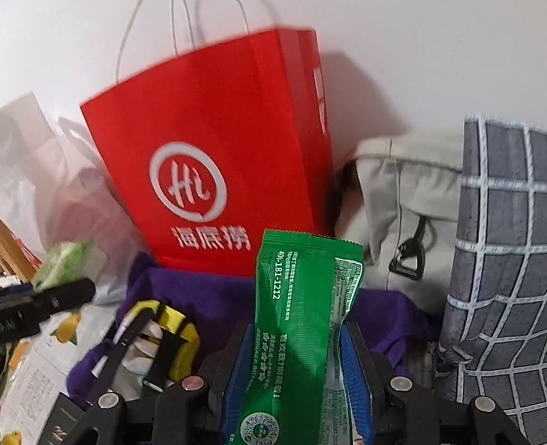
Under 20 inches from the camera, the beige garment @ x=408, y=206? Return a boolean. True
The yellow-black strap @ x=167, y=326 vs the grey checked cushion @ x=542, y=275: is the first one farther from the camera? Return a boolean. True
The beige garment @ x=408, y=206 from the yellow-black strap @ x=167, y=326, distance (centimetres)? ~27.7 centimetres
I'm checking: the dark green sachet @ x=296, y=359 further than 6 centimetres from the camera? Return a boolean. True
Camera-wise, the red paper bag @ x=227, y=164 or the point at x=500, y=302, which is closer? The point at x=500, y=302
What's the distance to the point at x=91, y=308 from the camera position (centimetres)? ~37.7 centimetres
